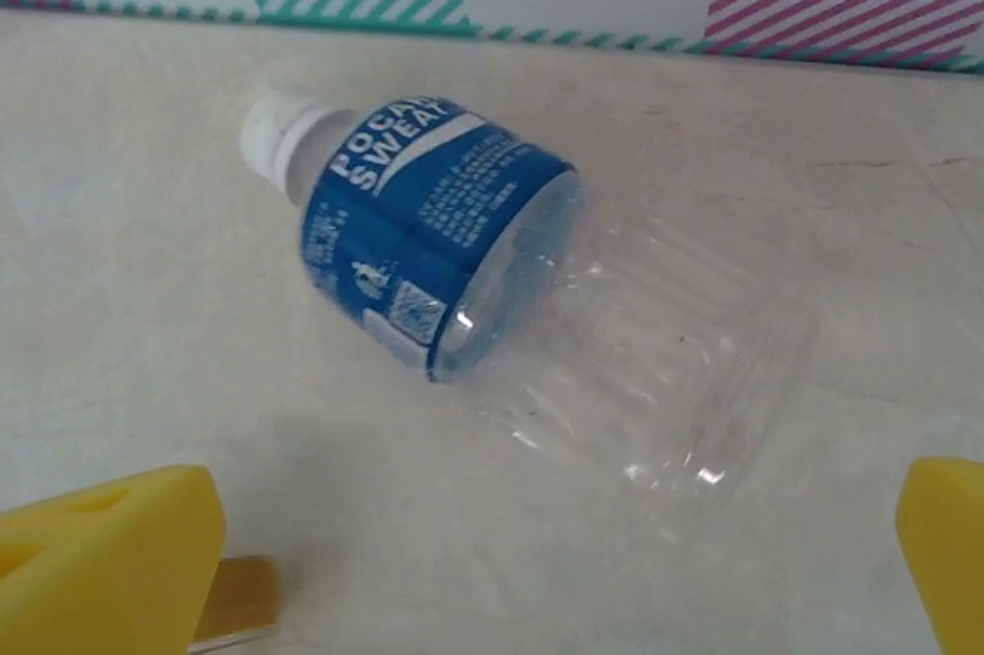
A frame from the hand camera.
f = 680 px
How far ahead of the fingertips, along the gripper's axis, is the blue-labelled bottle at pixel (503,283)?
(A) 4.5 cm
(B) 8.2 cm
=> (B) 8.2 cm
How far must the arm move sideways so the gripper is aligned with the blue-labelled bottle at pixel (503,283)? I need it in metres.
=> Left 0.013 m.
